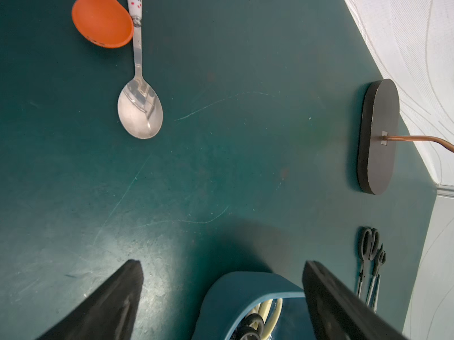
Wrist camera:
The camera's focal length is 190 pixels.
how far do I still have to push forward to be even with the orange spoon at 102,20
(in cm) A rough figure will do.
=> 12 centimeters
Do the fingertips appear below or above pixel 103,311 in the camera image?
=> above
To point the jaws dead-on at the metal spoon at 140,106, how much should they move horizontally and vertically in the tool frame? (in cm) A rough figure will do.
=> left: 7 centimeters, up: 6 centimeters
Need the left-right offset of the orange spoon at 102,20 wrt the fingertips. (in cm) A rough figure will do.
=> left: 9 centimeters
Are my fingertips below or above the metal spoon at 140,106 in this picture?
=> below
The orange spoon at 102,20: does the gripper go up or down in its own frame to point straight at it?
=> up
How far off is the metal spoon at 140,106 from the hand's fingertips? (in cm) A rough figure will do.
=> 13 centimeters
